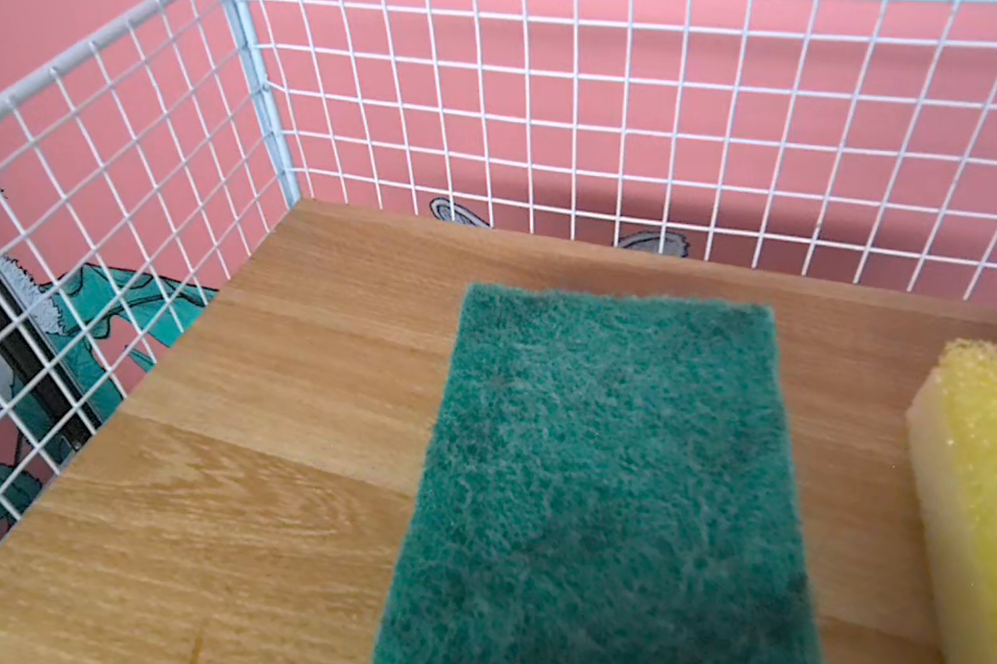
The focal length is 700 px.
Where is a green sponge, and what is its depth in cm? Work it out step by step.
Position in the image: (598, 600)
Edge pixels: (383, 619), (818, 651)
Size in pixels = √((818 - 383)² + (651 - 619)²) = 436 px
Physical size ≈ 6.5 cm
Depth = focal length × physical size / size in pixels = 700 × 6.5 / 436 = 10.4 cm
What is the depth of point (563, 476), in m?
0.12
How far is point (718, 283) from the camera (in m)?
0.19
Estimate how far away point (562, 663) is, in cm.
10.3
